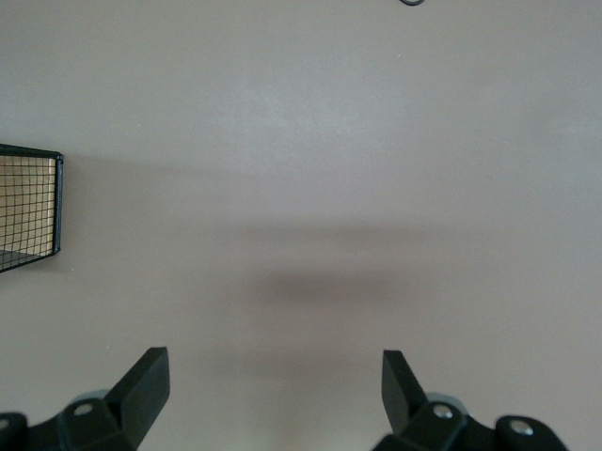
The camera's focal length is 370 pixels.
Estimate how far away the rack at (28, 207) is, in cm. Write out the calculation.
True size ≈ 16.6 cm
Opposite edges: (31, 148), (31, 262)
Size in pixels = 262 - 148 = 114 px
Depth = focal length · true size / size in pixels = 370 · 16.6 / 114 = 53.9 cm
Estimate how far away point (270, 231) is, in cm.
55.5
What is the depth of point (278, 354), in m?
0.587
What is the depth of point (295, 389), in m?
0.596
